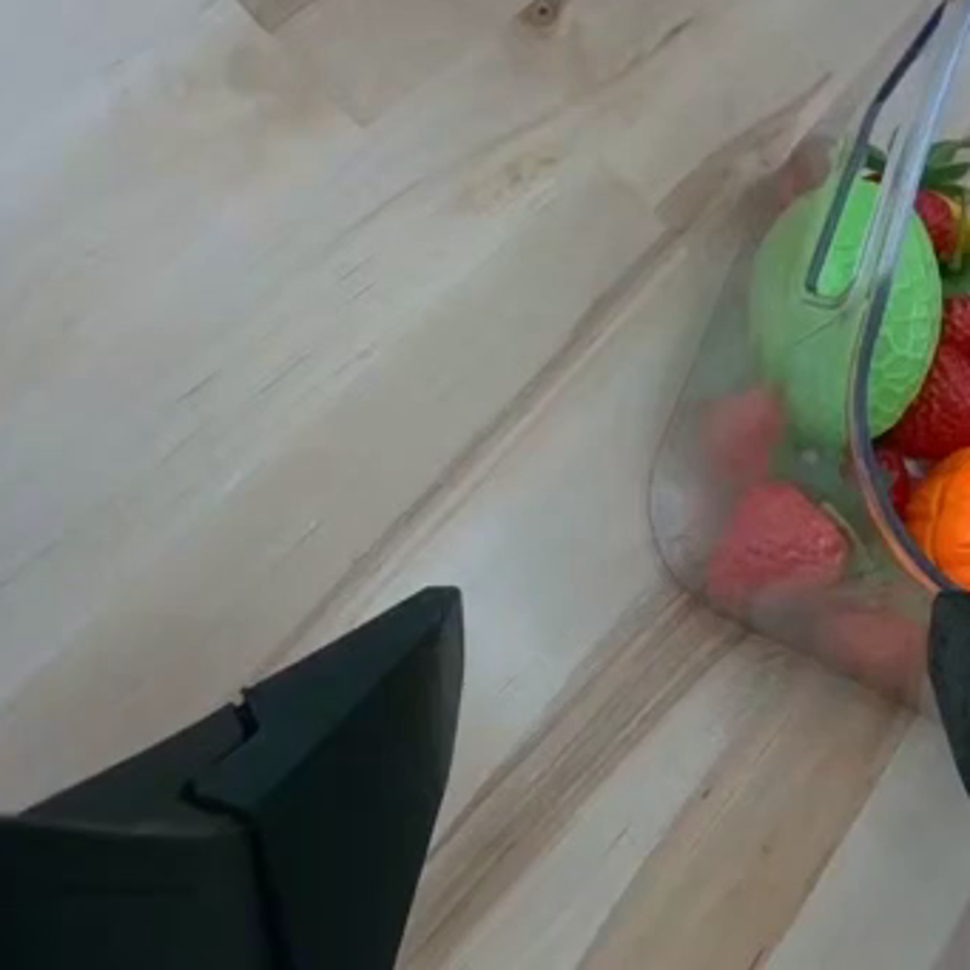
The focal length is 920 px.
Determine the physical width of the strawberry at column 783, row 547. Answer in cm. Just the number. 3.3
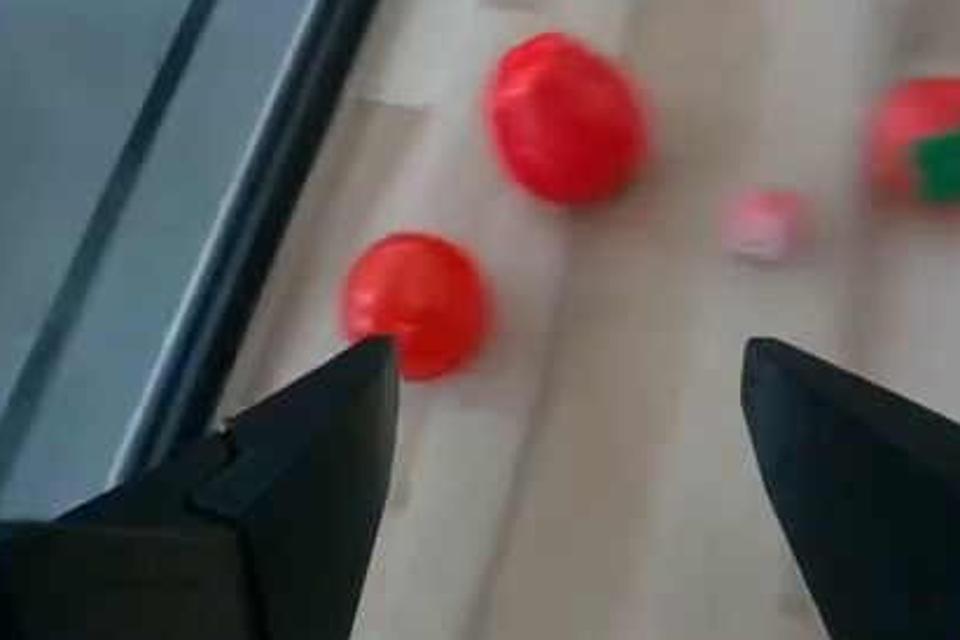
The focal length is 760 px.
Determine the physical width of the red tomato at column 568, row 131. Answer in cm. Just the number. 6.1
